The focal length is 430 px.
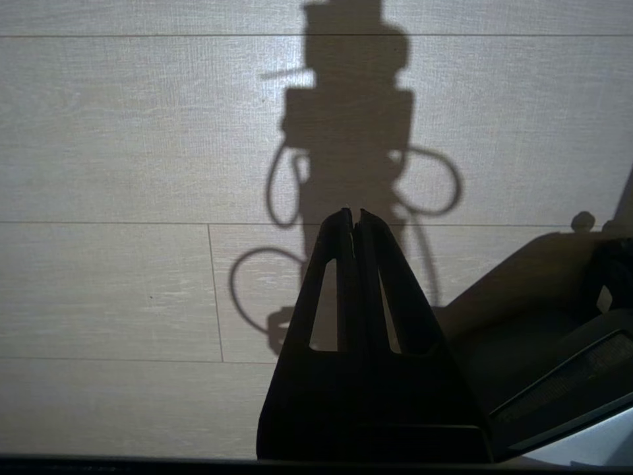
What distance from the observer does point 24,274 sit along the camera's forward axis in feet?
1.699

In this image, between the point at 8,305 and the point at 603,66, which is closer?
the point at 603,66

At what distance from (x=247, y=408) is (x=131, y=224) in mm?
288

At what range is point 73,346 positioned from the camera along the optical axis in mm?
555

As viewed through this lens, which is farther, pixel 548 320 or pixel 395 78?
pixel 548 320

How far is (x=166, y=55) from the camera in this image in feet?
1.384

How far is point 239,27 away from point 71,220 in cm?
28.4

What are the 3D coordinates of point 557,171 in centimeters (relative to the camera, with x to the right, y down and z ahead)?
(25.5, -6.9, 45.7)

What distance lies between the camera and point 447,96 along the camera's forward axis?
0.431 m

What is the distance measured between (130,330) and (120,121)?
25.8cm

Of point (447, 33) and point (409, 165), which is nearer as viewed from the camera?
point (447, 33)

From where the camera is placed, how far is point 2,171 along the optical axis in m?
0.470

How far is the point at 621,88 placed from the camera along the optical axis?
42.4 centimetres

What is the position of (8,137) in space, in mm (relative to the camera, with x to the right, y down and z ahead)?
(-327, -106, 456)

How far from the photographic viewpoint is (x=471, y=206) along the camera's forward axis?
0.472m

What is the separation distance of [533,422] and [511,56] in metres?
0.328

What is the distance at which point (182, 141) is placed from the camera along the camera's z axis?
17.80 inches
